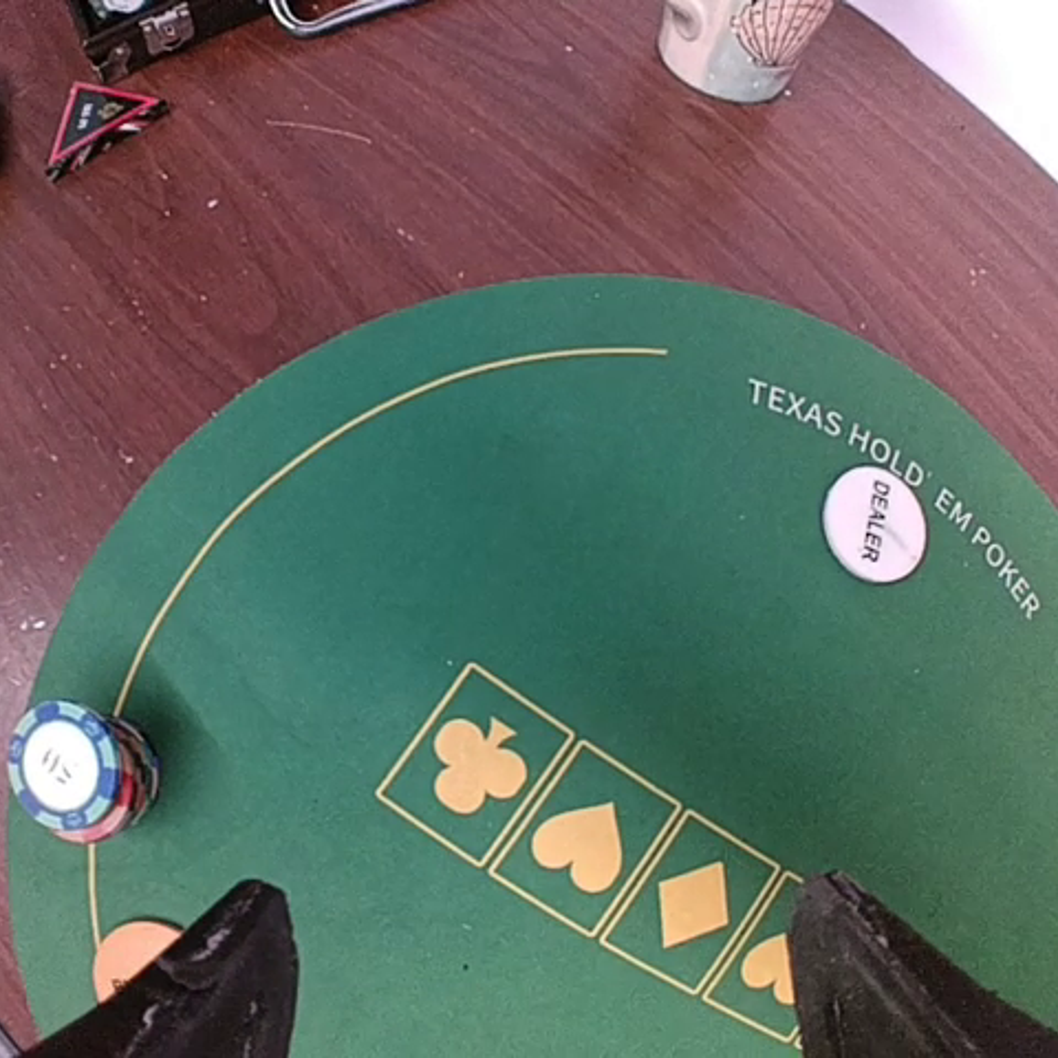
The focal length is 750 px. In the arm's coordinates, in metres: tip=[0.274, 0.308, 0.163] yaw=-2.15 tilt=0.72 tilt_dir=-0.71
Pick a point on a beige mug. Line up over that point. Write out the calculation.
Beige mug: at (732, 49)
Where the gripper would land: (489, 828)
Gap right in the picture ~ 0.114 m
Gap up in the picture ~ 0.336 m
Picture right, in the arm's axes = (cos(yaw), sin(yaw)) = (cos(-2.15), sin(-2.15)) = (-0.547, -0.837)
Picture up, in the arm's axes = (-sin(yaw), cos(yaw)) = (0.837, -0.547)
Move = gap right * picture right + gap up * picture up = 0.114 * (-0.547, -0.837) + 0.336 * (0.837, -0.547) = (0.219, -0.279) m
New position = tip + move = (0.274, 0.308) + (0.219, -0.279) = (0.493, 0.029) m
Length of the move = sqrt(0.219**2 + (-0.279)**2) = 0.355 m
Lined up before the move (within 0.02 m)? 0.355 >= 0.02, so no
